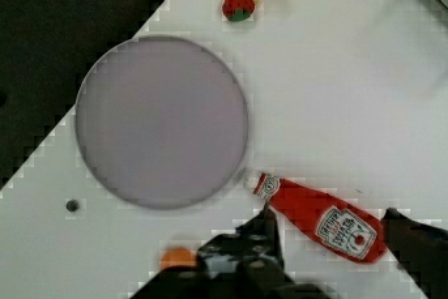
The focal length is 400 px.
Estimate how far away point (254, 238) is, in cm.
13.1
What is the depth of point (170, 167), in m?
0.555
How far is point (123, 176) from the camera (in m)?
0.548
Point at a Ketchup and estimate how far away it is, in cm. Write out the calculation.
Position in the image: (337, 225)
Endpoints: (246, 180), (385, 250)
Size in pixels = sqrt((385 - 246)^2 + (250 - 180)^2) = 156 px
Real size ≈ 21.0 cm
Depth = focal length * real size / size in pixels = 400 * 21.0 / 156 = 53.8 cm
